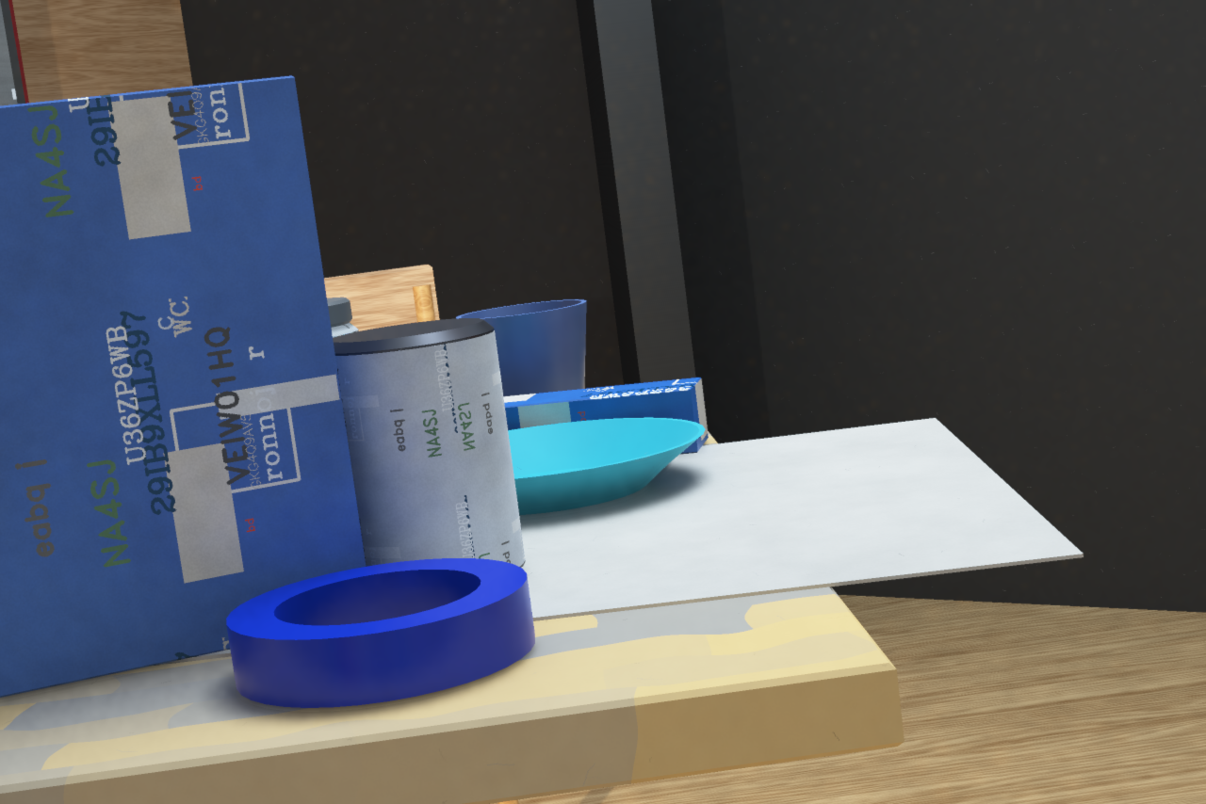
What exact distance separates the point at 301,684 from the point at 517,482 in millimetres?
272

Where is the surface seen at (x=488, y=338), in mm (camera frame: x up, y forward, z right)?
(27, 756, -48)

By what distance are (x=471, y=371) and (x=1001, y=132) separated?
286.7 cm

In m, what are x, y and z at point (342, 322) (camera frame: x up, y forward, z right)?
(0.048, 1.087, -0.156)

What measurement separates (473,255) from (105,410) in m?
3.596

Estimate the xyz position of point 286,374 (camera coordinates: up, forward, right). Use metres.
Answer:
(0.011, 0.709, -0.124)

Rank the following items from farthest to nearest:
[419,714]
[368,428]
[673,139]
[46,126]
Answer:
[673,139] → [368,428] → [46,126] → [419,714]

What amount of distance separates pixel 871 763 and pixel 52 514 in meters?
2.285

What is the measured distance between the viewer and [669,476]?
3.157 feet

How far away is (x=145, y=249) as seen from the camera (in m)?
0.686

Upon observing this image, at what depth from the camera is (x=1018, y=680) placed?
313.1 cm

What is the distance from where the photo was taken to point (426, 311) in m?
2.752

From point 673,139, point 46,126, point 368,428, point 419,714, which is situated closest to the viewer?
point 419,714

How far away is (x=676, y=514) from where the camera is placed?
0.862m

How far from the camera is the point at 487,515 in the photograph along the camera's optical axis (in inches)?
29.60

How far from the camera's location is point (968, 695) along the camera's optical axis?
10.121 feet

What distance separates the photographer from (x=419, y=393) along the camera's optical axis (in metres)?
0.735

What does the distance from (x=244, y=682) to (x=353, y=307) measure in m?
2.137

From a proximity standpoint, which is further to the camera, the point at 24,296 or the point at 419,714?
the point at 24,296

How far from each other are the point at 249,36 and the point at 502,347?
3651mm

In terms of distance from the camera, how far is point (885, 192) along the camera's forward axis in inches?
142.27

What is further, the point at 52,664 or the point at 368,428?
the point at 368,428

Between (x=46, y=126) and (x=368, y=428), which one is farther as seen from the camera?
(x=368, y=428)
